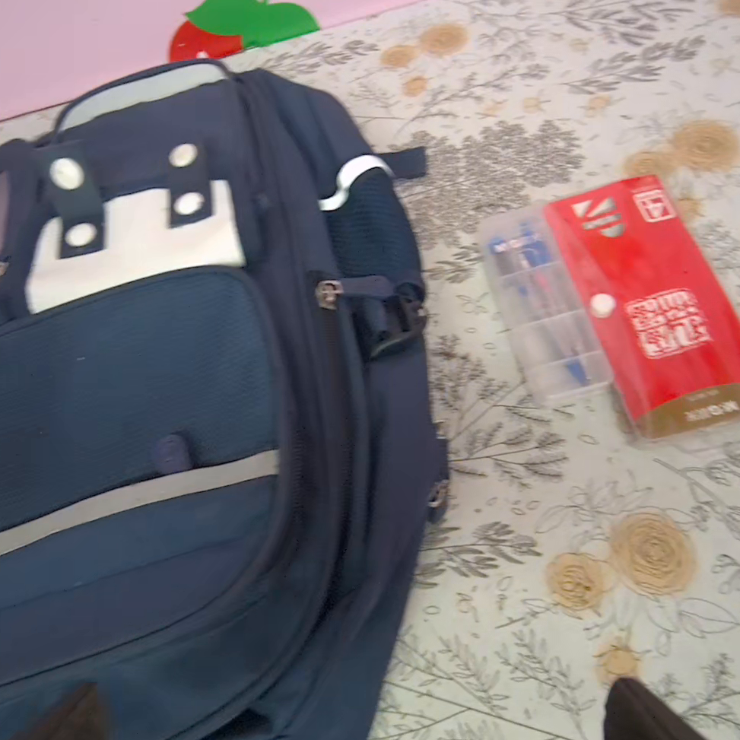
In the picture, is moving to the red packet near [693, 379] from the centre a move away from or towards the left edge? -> away from
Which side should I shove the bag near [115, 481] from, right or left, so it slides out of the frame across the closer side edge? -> right
